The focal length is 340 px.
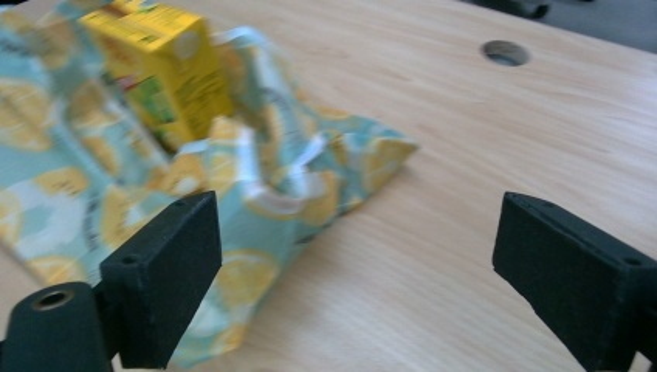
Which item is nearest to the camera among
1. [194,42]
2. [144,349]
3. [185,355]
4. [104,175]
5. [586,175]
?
[144,349]

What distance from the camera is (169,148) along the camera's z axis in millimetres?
253

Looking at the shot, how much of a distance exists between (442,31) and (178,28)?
308 mm

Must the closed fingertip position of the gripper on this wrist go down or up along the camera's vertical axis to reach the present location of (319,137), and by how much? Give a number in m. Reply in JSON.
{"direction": "up", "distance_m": 0.039}

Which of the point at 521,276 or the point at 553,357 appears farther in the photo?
the point at 553,357

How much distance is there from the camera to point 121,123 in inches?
9.91

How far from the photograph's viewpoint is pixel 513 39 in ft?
1.235

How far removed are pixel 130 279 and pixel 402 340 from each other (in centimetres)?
16.5

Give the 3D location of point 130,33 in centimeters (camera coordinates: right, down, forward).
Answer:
(-10.9, -8.4, 18.5)

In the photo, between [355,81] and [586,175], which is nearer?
[586,175]

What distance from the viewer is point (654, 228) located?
232 mm

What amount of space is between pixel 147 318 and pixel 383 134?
19.6 cm

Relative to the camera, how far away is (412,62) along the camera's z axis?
350 mm

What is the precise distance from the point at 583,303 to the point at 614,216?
0.227 metres

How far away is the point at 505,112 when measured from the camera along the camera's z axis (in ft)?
0.996

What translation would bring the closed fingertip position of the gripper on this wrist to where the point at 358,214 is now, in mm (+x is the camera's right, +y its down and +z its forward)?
(13, 14, 127)

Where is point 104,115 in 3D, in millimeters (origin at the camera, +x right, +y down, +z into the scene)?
(-172, -54, 258)

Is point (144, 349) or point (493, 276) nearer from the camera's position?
point (144, 349)

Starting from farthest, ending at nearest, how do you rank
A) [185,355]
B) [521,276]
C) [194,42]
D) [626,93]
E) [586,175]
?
[626,93], [586,175], [194,42], [185,355], [521,276]

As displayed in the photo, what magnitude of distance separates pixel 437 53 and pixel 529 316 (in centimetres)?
27.3

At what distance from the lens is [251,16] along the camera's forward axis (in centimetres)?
41.1

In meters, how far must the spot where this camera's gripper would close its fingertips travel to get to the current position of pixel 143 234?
0.063

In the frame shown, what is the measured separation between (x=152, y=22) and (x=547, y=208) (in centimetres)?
21.1

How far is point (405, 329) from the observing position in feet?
0.632

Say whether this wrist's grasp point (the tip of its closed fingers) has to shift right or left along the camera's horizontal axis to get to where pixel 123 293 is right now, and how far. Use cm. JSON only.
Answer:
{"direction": "left", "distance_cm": 4.7}

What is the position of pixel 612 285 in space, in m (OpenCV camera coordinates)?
(0.053, 0.019, 0.062)

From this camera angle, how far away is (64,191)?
0.217 meters
